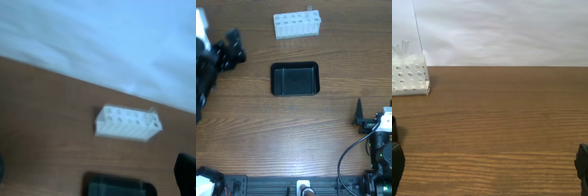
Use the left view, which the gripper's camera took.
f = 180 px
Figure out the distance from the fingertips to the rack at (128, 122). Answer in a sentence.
I estimate 424mm.
